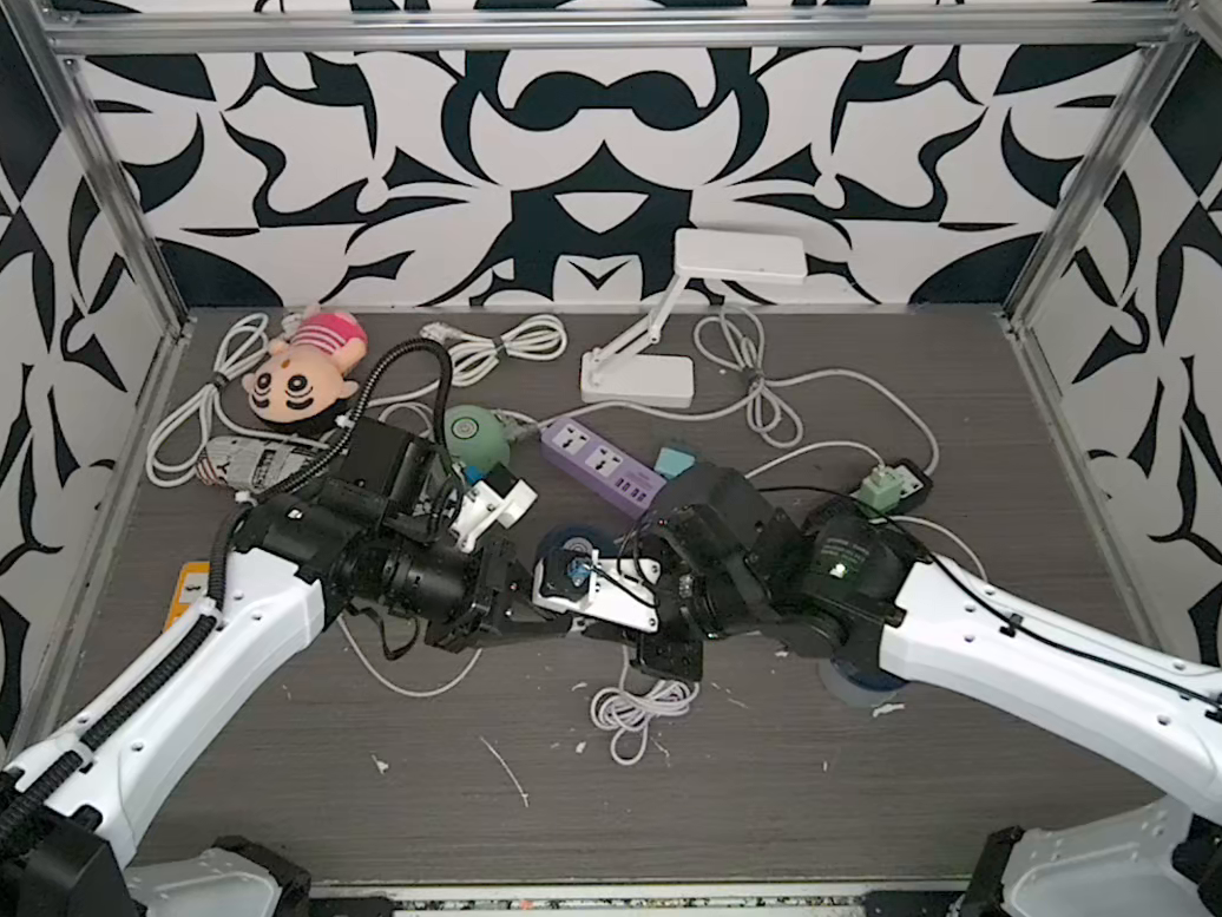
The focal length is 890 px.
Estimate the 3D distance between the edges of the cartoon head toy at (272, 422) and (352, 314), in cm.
17.5
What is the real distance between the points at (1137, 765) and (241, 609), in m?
0.484
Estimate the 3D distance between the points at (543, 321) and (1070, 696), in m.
0.799
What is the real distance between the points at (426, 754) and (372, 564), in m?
0.349
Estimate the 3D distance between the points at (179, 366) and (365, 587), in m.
0.731
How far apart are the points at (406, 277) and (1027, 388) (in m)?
0.839
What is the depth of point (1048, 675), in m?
0.469
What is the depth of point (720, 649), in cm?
92.9
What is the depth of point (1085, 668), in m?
0.466
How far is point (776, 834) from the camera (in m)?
0.813
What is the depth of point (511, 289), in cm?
124.4
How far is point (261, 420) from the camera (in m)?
1.051
